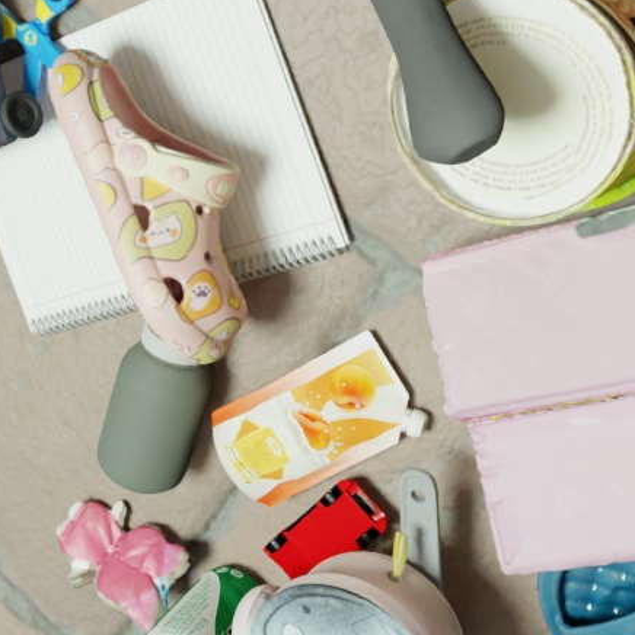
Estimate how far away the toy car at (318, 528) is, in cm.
81.8
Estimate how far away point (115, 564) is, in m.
0.868
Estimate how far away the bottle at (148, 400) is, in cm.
83.3
